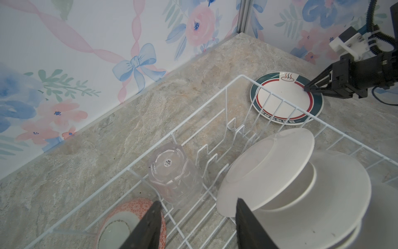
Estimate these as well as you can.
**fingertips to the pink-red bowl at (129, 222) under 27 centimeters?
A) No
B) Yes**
B

